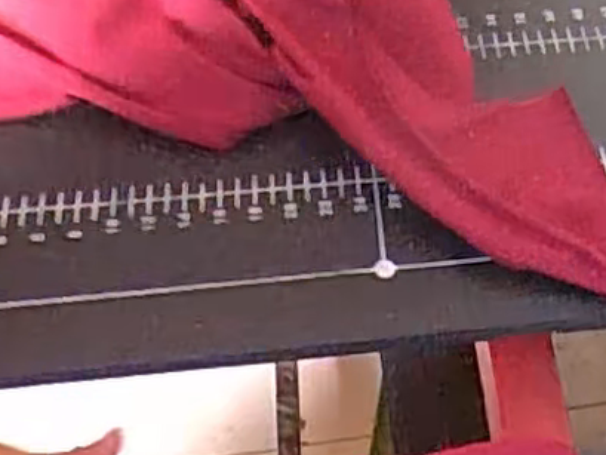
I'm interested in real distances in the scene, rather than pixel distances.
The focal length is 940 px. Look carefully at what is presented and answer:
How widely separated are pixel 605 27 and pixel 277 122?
0.769 ft

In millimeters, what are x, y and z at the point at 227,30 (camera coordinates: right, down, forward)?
(-46, -121, 578)

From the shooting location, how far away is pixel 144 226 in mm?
562

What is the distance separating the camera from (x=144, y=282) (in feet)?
1.78

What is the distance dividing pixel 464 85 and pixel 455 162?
0.06 metres

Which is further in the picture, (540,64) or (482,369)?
(540,64)

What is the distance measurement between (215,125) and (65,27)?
0.12m

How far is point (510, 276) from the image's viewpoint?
1.668ft

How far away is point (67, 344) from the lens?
0.53 meters

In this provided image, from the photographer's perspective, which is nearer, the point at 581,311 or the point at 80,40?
the point at 581,311

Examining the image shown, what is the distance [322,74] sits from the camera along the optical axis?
55.5 cm

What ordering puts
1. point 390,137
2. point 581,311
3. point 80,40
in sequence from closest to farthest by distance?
point 581,311
point 390,137
point 80,40

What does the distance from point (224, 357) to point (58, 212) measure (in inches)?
5.24

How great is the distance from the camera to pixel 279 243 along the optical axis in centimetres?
54.5

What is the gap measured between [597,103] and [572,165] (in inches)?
3.68

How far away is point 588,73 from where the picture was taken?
0.60m

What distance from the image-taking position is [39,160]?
1.905 feet

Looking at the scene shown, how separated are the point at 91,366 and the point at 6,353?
0.149 ft

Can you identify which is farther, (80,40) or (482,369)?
(80,40)

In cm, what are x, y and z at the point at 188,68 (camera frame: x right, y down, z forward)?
(-6.8, -9.6, 57.5)

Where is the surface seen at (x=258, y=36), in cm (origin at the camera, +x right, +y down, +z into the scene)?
(-2.7, -11.8, 57.7)

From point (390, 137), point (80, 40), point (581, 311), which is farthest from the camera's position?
point (80, 40)

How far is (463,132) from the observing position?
1.796 feet
